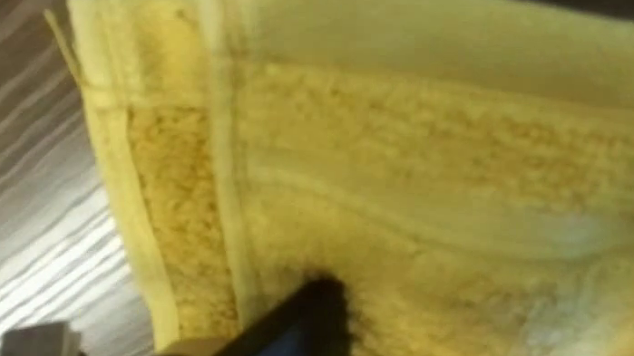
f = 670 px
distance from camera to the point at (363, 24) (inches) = 4.4
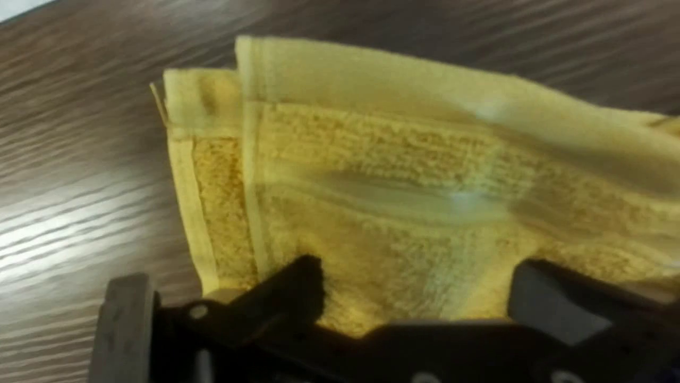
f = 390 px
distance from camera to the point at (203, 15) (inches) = 4.7
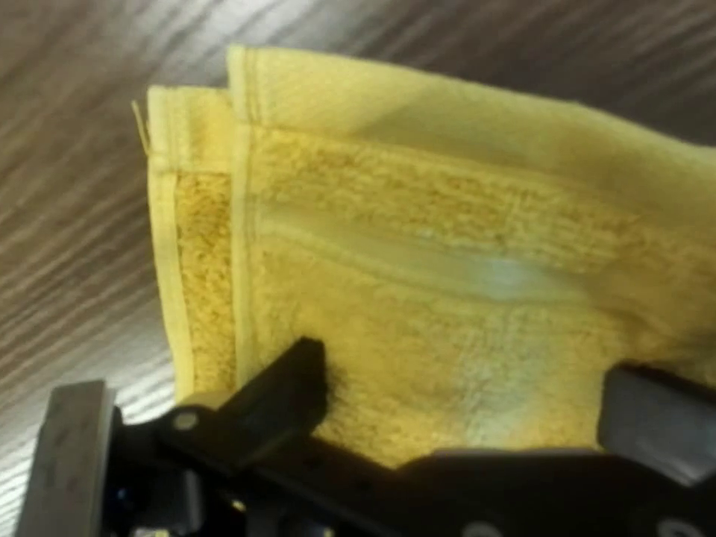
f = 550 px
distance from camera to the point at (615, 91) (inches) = 4.7
